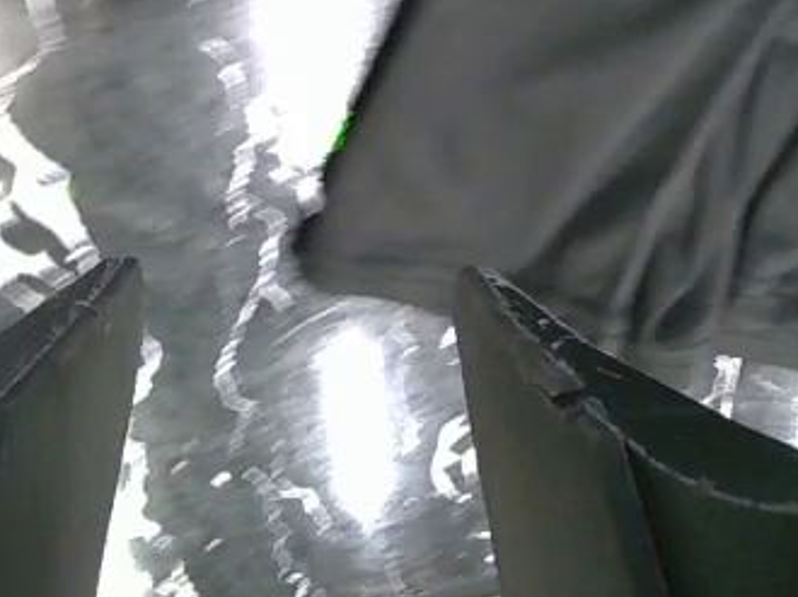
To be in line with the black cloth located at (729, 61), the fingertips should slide 4.7 inches to the right.
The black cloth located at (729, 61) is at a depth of 10.4 inches.
